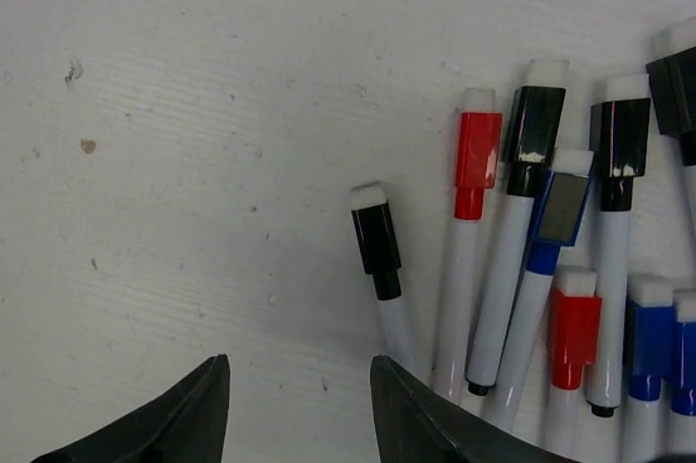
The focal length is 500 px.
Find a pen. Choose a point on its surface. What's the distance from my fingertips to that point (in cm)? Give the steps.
Where the fingertips would meet: at (298, 343), depth ~ 14.9 cm
Pen: at (538, 102), depth ~ 14.9 cm
Ahead = object depth - fingertip depth = 14.9 - 14.9 = 0.0 cm
Right of the fingertips ~ 7.2 cm
Down from the fingertips ~ -7.3 cm
Total distance = sqrt(ahead**2 + right**2 + down**2) = sqrt(0.0**2 + 7.2**2 + (-7.3)**2) = 10.3 cm
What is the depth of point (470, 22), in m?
0.16
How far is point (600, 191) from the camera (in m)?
0.15
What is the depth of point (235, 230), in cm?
18.9
